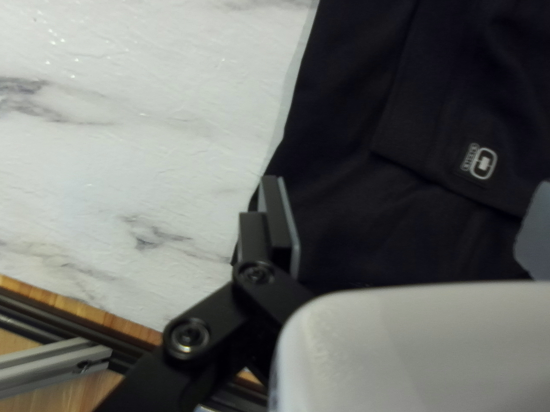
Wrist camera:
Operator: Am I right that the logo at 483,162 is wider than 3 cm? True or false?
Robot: False
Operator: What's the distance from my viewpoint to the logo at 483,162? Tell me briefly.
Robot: It's 23.2 cm away.
